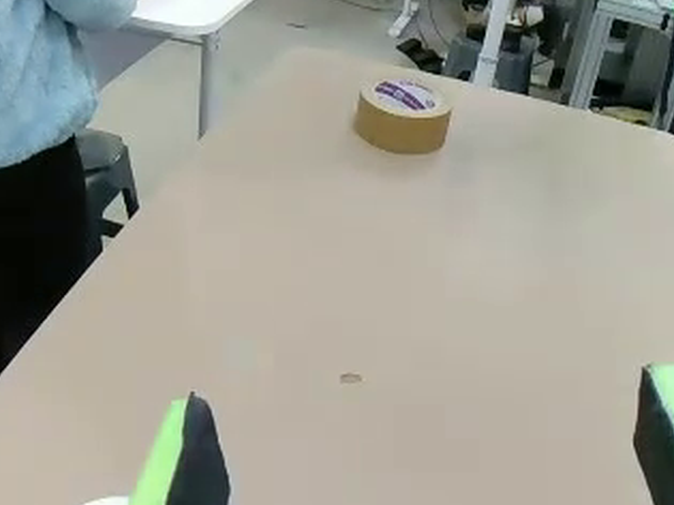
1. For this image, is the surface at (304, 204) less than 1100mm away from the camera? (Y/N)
Y
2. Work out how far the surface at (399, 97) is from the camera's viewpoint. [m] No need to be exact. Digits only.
0.88
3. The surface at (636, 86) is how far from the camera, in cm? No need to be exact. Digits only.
265
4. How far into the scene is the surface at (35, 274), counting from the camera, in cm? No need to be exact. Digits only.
93
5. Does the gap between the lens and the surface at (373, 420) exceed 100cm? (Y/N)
N
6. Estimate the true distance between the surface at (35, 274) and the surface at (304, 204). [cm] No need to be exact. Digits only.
39
